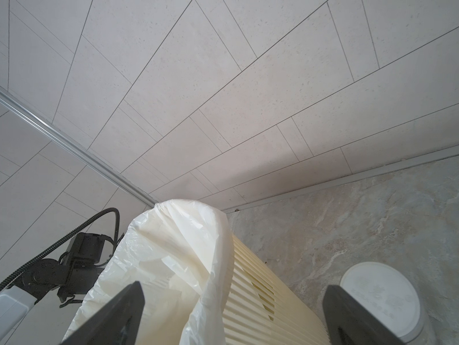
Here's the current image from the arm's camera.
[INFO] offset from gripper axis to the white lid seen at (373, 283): right 0.140 m and down 0.081 m
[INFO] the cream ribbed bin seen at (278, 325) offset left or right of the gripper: right 0.048 m
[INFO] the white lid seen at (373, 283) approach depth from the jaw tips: 0.069 m
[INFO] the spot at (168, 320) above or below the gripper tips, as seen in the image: below
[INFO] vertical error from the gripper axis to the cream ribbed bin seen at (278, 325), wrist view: down 0.132 m
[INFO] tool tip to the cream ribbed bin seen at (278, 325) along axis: 0.060 m
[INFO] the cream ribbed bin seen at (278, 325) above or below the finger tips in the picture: below
